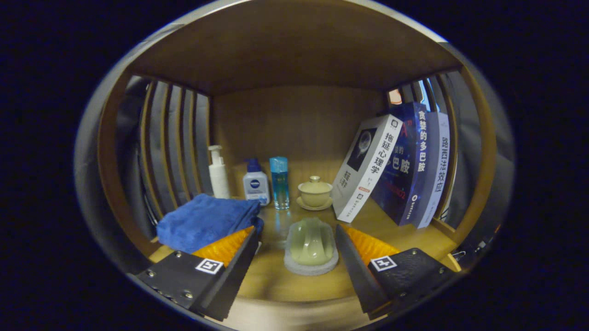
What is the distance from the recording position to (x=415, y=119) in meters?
0.177

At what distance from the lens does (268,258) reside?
186 millimetres

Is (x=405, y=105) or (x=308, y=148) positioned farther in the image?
(x=308, y=148)

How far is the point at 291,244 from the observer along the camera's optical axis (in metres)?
0.180

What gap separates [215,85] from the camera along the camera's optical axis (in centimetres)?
27.1

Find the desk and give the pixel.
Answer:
(276, 285)

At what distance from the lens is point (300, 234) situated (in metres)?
0.188

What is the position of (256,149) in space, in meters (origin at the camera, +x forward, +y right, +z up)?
(0.392, -0.113, 0.068)

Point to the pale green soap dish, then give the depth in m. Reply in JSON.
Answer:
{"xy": [310, 243], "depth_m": 0.162}

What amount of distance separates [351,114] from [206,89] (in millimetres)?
403

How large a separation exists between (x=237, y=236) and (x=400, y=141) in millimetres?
307

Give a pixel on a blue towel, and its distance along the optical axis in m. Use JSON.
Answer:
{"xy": [204, 221], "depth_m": 0.186}

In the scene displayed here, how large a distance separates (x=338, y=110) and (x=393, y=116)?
0.599 ft

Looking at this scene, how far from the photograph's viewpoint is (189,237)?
0.147 metres

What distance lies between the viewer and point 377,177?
242 mm

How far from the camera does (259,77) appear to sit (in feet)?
0.915

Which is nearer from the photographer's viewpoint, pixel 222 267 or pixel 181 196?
pixel 222 267

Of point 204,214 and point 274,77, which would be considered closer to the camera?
point 204,214

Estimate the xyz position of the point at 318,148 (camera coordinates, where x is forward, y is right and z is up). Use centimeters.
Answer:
(39.3, 5.4, 7.0)

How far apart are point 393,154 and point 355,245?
0.823 ft
